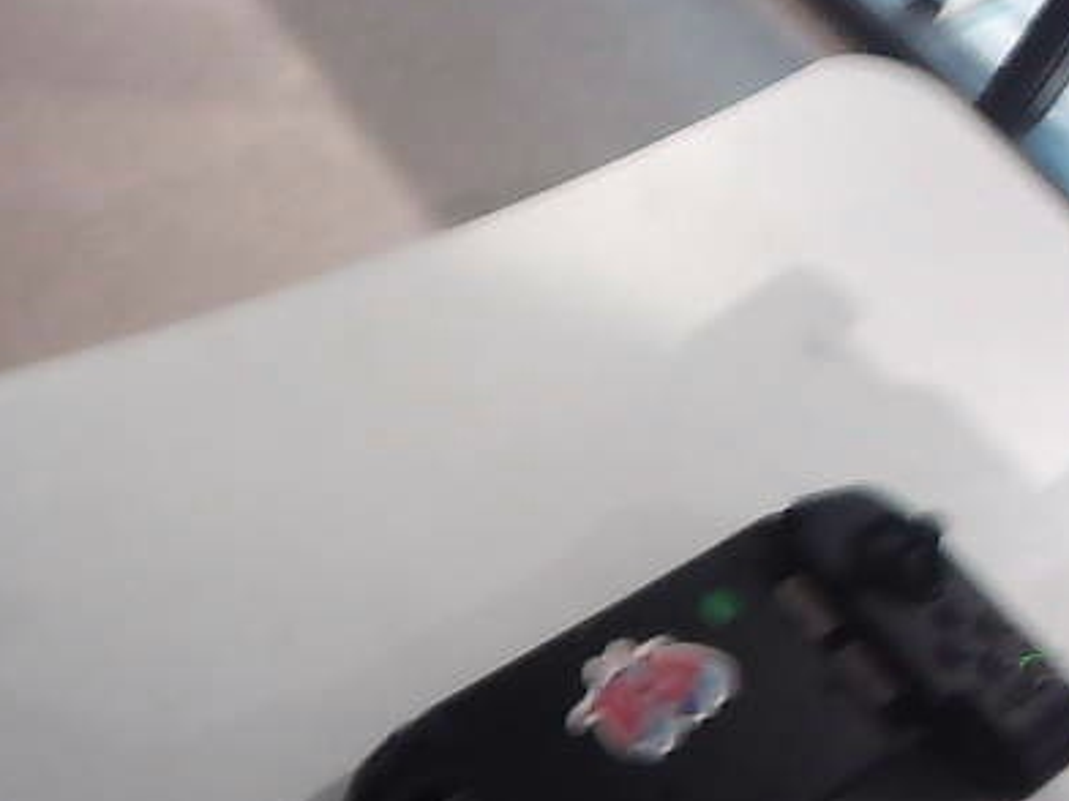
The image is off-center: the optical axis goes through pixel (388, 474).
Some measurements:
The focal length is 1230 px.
Along the camera axes (x right, y down, z forward), how far is the reddish logo sticker from the camera in each direction? Give signed values in centimetres. (7.8, 6.4, 36.4)
Estimate the offset from the camera to the remote control in centimetres, expressed along x right, y down, z forward. (4.9, 9.0, 34.1)
xyz of the green light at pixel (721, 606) relative to the camera, in centimetres, axes x right, y down, z forward. (10.3, 4.1, 38.2)
